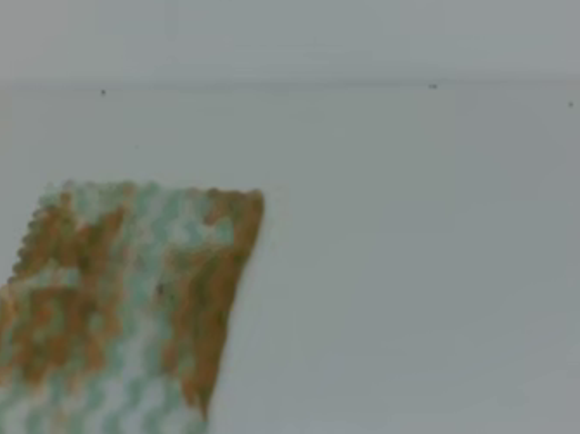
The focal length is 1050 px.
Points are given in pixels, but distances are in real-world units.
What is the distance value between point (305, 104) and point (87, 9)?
126 mm

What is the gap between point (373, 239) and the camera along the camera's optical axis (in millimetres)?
461

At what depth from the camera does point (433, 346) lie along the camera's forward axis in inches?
15.80

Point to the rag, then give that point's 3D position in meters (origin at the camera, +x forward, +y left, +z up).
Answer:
(92, 355), at (0.388, 0.074, -0.052)

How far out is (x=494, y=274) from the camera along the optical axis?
1.448ft

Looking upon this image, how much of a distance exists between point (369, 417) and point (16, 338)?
5.44 inches

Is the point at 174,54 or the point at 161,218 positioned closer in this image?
the point at 161,218

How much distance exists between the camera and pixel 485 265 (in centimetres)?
44.7

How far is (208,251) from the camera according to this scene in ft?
1.47

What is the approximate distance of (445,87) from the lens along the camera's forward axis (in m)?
0.59

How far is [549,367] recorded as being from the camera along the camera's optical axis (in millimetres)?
394

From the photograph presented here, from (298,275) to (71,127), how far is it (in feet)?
0.57

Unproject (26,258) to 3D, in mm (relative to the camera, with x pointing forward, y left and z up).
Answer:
(442, 112, -17)

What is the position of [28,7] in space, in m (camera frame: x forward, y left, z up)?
(0.565, 0.139, 0.111)

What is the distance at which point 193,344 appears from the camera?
0.40 metres

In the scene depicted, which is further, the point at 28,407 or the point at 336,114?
the point at 336,114

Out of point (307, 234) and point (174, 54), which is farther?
point (174, 54)

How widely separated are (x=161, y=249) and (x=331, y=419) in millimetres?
122
